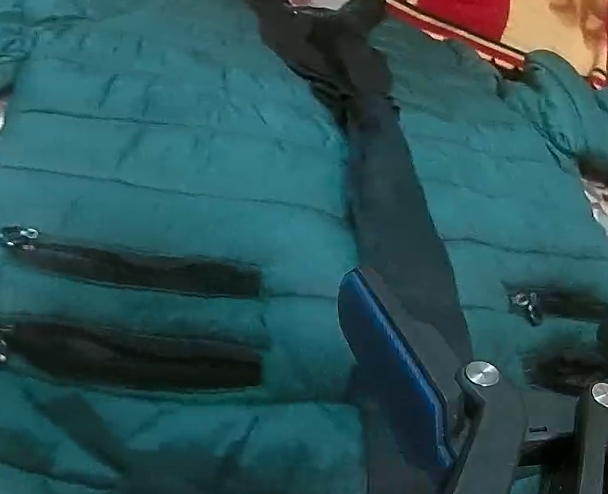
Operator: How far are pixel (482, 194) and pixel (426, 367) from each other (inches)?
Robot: The estimated distance from pixel (426, 367) to pixel (482, 194) is 10.1in.
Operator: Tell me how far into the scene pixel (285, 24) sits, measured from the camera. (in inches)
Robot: Relative to the camera, pixel (285, 24) sits at a depth of 16.0in.
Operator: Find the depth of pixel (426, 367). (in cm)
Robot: Seen from the camera, pixel (426, 367) lies at a depth of 8.8cm.
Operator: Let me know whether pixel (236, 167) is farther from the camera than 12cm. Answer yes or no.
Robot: yes
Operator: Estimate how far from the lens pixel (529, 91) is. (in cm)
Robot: Measured from the camera, pixel (529, 91) is 42.6cm away.
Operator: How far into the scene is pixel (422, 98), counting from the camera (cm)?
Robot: The distance between the lens and pixel (422, 98) is 39.1cm.
